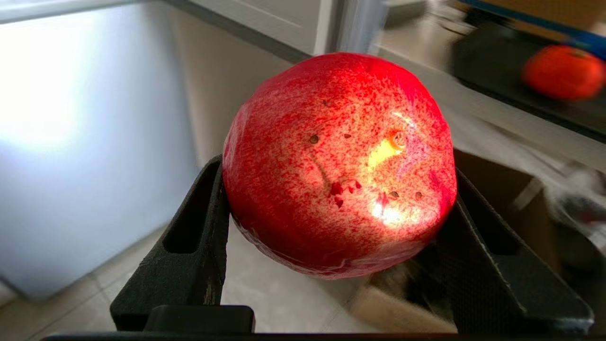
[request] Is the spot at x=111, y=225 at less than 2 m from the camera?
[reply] yes
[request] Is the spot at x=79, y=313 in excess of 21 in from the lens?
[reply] yes
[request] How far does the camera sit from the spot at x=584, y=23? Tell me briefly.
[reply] Seen from the camera, the spot at x=584, y=23 lies at a depth of 576 mm.
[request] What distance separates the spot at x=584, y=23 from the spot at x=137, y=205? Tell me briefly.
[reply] distance from the spot at x=584, y=23 to the spot at x=137, y=205 is roughly 1246 mm
